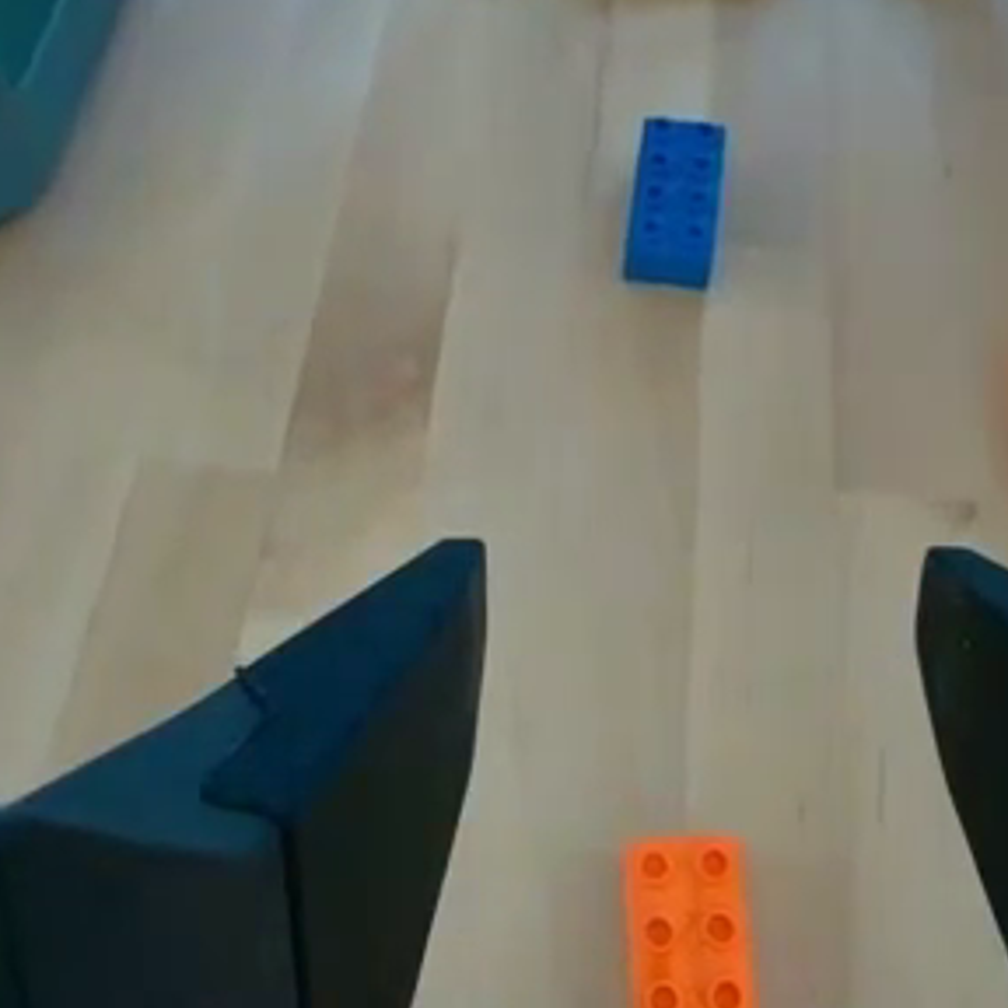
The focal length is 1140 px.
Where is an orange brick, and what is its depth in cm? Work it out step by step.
Location: (680, 918)
Opposite edges: (628, 933), (747, 923)
Size in pixels = sqrt((747 - 628)**2 + (933 - 923)**2) = 119 px
Actual size ~ 3.1 cm
Distance = focal length * actual size / size in pixels = 1140 * 3.1 / 119 = 29.7 cm
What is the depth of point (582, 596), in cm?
36.4
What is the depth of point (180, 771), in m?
0.06
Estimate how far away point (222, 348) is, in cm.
40.8
